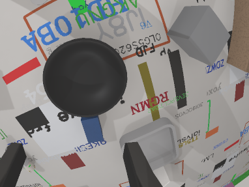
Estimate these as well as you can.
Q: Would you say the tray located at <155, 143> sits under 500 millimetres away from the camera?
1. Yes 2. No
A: 1
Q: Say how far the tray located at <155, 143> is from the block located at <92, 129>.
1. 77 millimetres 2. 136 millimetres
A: 2
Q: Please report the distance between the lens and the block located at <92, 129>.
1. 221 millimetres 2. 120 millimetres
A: 1
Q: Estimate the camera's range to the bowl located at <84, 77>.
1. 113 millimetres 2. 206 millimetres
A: 2
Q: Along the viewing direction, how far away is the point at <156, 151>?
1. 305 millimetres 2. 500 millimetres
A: 1
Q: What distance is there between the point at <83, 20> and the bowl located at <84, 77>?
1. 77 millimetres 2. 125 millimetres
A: 1
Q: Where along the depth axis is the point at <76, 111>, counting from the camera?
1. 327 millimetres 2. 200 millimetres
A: 2
